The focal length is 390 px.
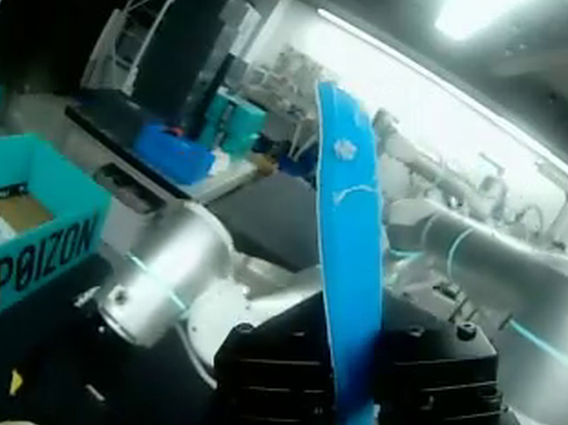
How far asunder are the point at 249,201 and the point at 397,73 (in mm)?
4508

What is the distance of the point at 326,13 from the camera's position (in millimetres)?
5502

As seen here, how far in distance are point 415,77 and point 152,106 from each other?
454.8 cm

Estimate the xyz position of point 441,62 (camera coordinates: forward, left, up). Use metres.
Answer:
(4.925, -2.233, 2.140)

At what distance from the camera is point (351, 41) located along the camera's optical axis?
545.3 cm

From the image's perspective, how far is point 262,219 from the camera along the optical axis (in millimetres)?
1581

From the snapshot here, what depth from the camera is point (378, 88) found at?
17.797 feet

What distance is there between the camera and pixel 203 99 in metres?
1.91

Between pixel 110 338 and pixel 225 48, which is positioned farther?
pixel 225 48

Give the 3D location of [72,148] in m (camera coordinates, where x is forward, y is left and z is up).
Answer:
(1.627, 1.022, 0.256)

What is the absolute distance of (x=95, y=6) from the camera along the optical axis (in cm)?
366.1

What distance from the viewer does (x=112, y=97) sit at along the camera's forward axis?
5.324 ft

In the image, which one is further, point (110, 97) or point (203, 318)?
point (110, 97)

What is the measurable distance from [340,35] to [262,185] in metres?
4.47

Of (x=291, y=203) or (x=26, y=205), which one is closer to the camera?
(x=26, y=205)

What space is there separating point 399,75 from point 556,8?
290.0 cm

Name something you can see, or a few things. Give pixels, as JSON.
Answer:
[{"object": "insole", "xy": [346, 248]}]

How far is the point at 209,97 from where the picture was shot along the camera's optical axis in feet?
6.40
